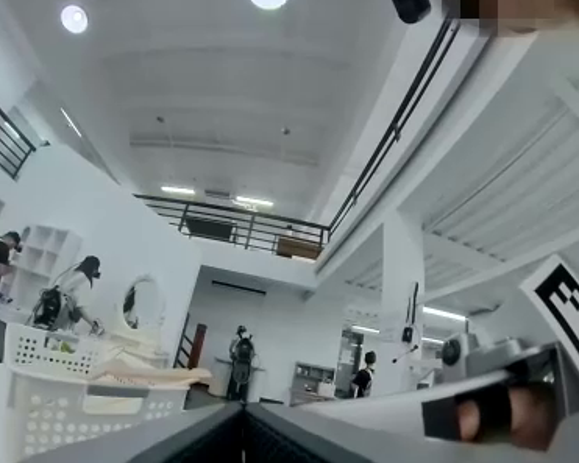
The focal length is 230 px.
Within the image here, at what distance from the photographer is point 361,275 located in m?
3.979

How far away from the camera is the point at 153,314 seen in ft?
6.774

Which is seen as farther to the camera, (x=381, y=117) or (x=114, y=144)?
(x=114, y=144)

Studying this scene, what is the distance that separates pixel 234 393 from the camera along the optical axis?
3681 mm

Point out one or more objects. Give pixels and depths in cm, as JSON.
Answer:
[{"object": "basket", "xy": [67, 409], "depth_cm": 12.5}]

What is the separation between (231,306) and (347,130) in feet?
14.207

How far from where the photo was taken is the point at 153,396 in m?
0.216

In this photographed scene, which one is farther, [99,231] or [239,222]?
[239,222]

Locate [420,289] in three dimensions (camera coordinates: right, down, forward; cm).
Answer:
(98.2, 38.1, 167.3)

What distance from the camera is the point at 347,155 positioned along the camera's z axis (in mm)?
4856

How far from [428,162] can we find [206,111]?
16.558 feet

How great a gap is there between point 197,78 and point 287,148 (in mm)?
2594

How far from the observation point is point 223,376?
3.920 meters

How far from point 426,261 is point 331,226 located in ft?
6.372

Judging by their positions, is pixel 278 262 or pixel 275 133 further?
pixel 275 133

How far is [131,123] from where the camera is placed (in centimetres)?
533.2

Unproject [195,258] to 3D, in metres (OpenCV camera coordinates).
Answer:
(-1.069, 0.281, 2.560)

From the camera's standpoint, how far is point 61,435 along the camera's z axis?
0.109 m
